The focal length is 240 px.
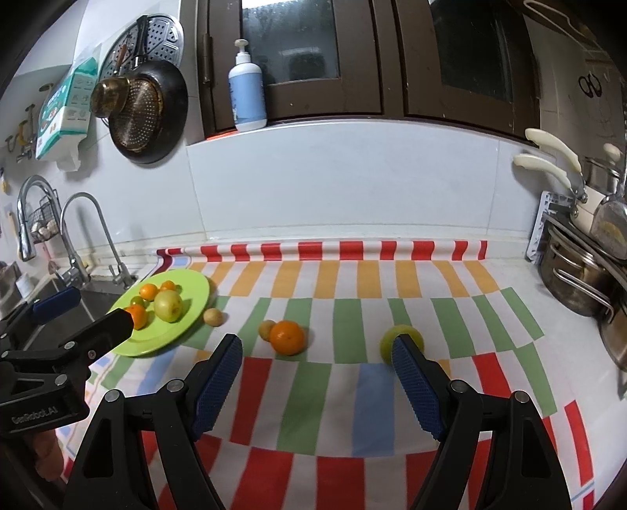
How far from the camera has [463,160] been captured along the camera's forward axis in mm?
341

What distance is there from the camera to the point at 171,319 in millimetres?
310

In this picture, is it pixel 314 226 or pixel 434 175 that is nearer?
pixel 434 175

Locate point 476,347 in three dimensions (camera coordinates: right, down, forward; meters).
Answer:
(0.204, 0.098, 0.248)

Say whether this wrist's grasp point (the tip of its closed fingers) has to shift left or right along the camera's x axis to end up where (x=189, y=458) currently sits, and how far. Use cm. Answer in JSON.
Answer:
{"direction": "left", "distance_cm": 3.4}

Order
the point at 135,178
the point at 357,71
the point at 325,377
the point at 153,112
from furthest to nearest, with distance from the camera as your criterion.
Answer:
the point at 135,178 > the point at 357,71 > the point at 153,112 > the point at 325,377

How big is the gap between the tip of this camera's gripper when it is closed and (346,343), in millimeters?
170

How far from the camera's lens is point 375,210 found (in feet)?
1.368

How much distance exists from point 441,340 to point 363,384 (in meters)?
0.120

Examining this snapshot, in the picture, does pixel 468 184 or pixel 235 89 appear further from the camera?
pixel 468 184

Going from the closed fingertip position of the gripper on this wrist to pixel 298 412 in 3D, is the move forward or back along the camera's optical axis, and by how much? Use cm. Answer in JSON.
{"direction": "forward", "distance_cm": 8.2}

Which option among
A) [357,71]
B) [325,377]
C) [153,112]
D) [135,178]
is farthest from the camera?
[135,178]

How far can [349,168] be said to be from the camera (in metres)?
0.381

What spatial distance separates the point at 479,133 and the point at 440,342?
370 millimetres

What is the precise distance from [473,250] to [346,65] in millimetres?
433

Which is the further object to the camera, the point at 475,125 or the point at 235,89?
the point at 475,125

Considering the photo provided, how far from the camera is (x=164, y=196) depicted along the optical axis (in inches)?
17.13

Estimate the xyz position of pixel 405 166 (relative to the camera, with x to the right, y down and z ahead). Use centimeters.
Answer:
(15.2, -17.6, 36.7)

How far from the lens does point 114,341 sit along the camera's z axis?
92mm

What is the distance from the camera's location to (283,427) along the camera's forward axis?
197 millimetres

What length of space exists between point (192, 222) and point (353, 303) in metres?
0.374

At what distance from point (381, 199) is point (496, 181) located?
244mm

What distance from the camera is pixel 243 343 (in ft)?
0.965

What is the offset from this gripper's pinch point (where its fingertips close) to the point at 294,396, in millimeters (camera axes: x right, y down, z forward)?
(-24, 96, 99)

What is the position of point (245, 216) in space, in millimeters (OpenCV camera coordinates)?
(-139, -105, 449)

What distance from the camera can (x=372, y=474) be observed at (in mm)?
149

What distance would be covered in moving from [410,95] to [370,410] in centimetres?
50.2
